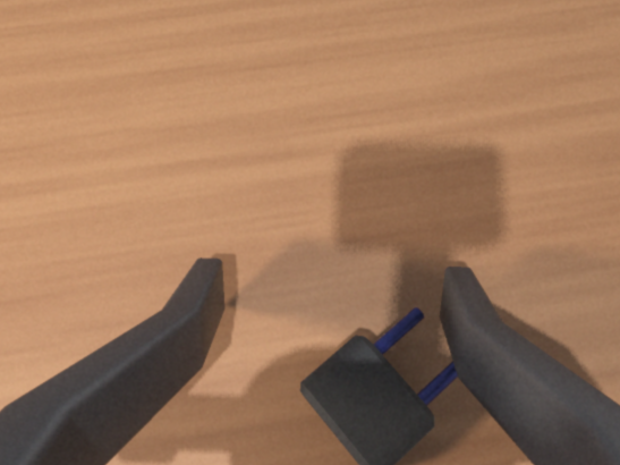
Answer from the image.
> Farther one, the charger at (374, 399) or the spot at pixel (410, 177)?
The spot at pixel (410, 177) lies farther out.
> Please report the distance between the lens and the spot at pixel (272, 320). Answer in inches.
I'd say 7.0 in.
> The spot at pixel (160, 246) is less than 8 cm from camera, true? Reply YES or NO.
NO.
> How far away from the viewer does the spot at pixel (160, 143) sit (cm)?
Roughly 20.0 cm from the viewpoint.
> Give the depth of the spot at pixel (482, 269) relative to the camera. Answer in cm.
Looks like 18.3 cm.
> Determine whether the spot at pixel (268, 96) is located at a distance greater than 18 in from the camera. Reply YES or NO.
NO.
